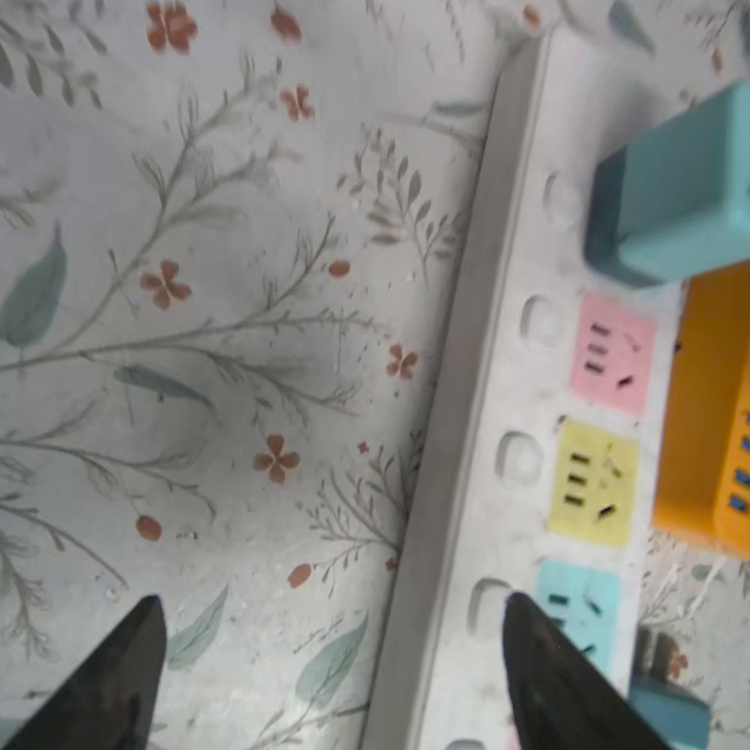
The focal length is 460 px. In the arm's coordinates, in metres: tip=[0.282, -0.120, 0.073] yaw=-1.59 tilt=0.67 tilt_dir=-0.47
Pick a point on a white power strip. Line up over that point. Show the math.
White power strip: at (576, 103)
Going straight down, the gripper lands at: (274, 546)
Error right in the image ≈ 0.096 m
Error up in the image ≈ 0.141 m
Image right, in the arm's axes = (cos(yaw), sin(yaw)) = (cos(-1.59), sin(-1.59)) = (-0.019, -1.000)
Image up, in the arm's axes = (-sin(yaw), cos(yaw)) = (1.000, -0.019)
Move = error right × image right + error up × image up = 0.096 × (-0.019, -1.000) + 0.141 × (1.000, -0.019) = (0.139, -0.099) m
New position = tip + move = (0.282, -0.120) + (0.139, -0.099) = (0.421, -0.219) m
Distance to move = √(0.139² + (-0.099)²) = 0.171 m
Lined up to begin with (within 0.02 m)? 0.171 ≥ 0.02, so no
